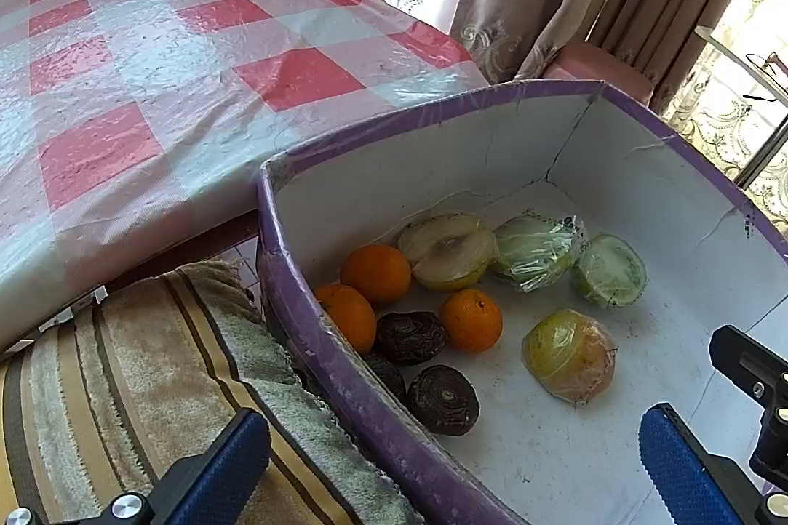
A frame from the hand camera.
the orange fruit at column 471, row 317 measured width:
3.4cm
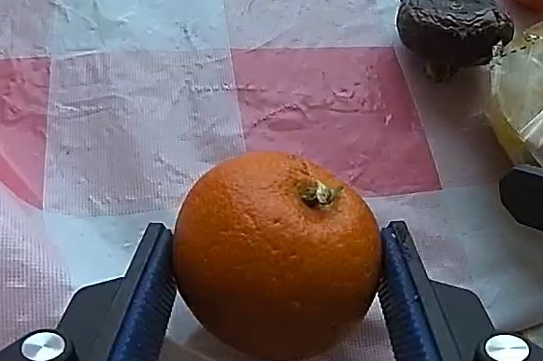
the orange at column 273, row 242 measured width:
4.1cm
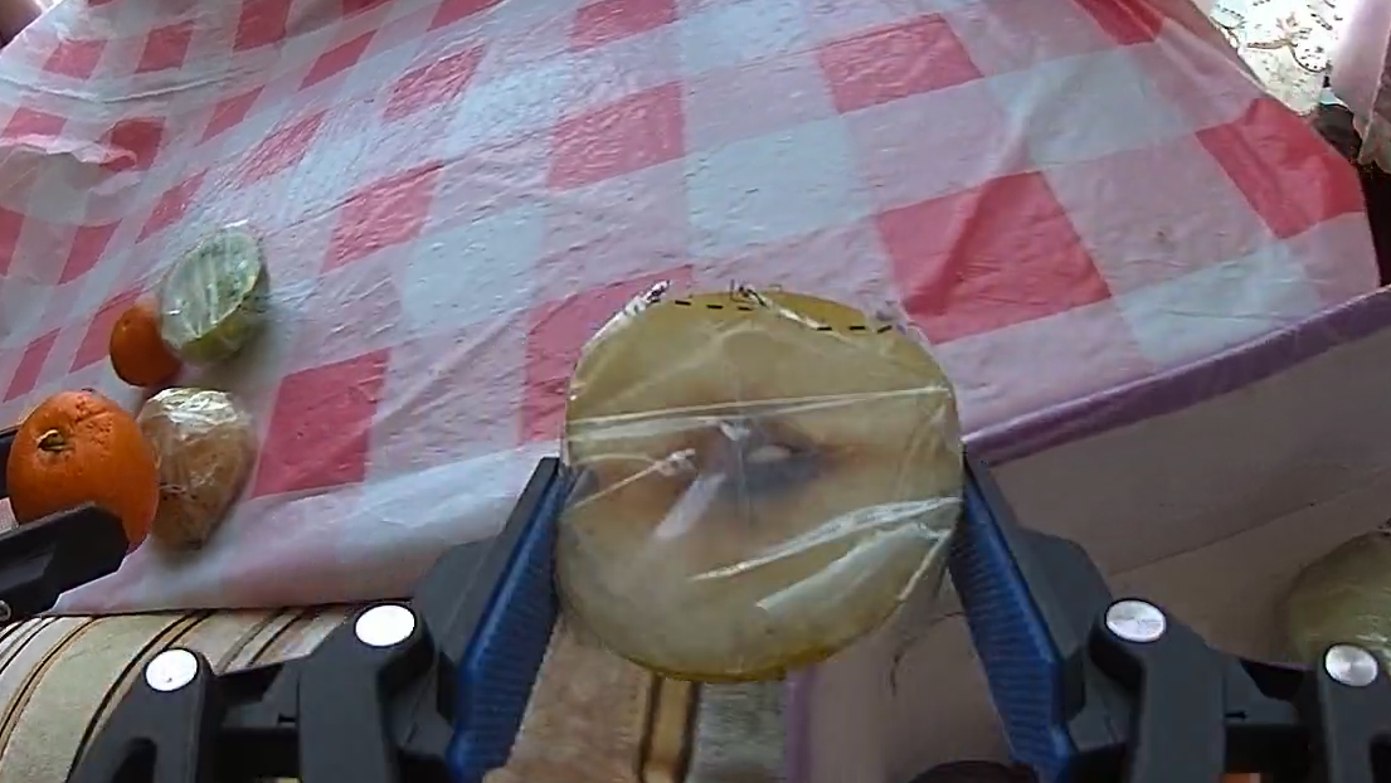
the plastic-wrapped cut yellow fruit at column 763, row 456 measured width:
5.5cm
